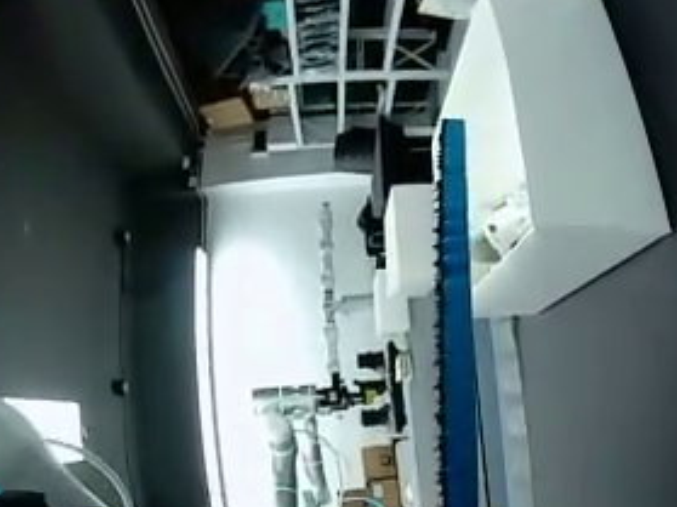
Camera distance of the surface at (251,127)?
approximately 5280 mm
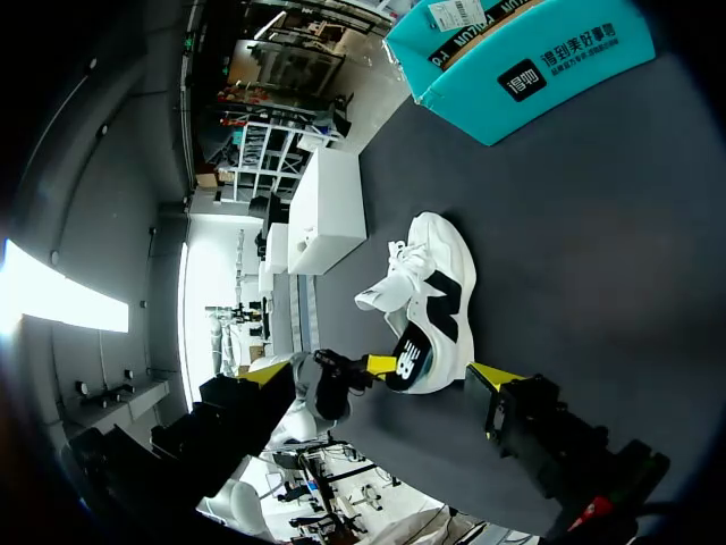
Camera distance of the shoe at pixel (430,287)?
approximately 334 mm
